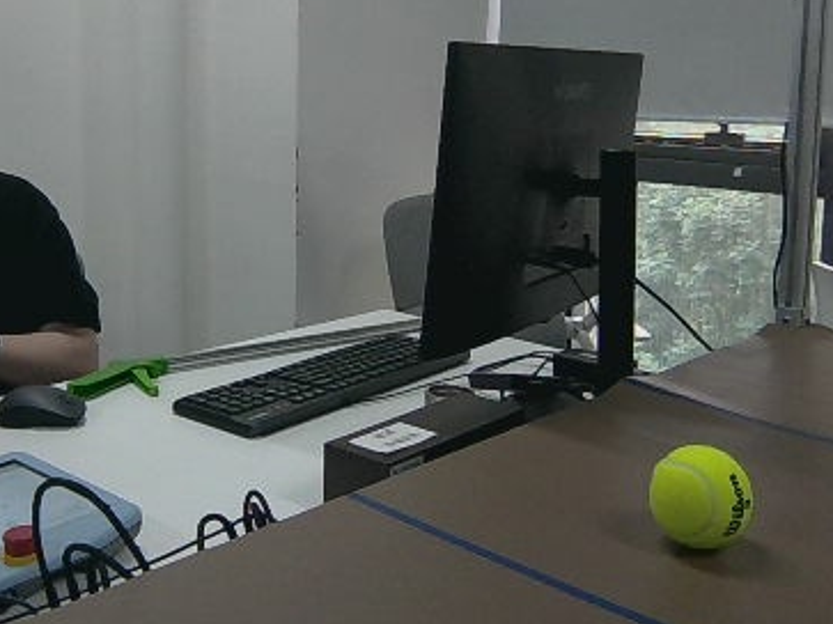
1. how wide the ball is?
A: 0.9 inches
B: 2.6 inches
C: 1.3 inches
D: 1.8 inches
B
